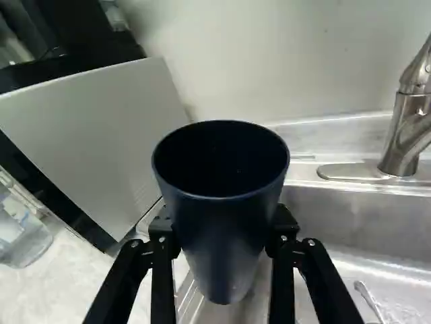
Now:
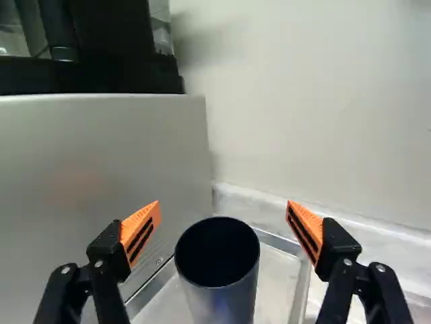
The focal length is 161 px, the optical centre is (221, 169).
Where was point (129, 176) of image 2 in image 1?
[127, 123]
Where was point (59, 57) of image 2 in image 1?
[58, 54]
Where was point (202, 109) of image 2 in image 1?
[163, 66]
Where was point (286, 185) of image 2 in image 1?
[246, 112]
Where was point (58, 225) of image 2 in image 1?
[97, 152]
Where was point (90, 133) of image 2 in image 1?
[94, 96]
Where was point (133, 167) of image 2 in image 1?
[127, 117]
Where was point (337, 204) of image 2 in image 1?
[282, 113]
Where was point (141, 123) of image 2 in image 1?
[121, 85]
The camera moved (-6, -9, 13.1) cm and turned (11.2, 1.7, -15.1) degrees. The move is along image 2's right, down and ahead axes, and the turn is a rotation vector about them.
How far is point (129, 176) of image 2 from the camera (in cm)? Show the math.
Match in image 1: (127, 123)
Lens distortion: small
Corrected for the turn = (127, 123) rotated by (-11.2, -1.7, 15.1) degrees = (136, 132)
Shift in y = 132 - 176 = -44 px
Pixels from centre = 132 - 169 = -37 px
Depth = (focal length * move down - pixels from centre * move ahead) / shift = (161 * (-9) - (-37) * 13.1) / (-44) = (-1449 - (-484.7)) / (-44) = -964.3 / (-44) = 21.9 cm
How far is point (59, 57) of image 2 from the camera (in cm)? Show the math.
Match in image 1: (58, 54)
Lens distortion: too large to triangulate
Estimated depth ~ 16.4 cm
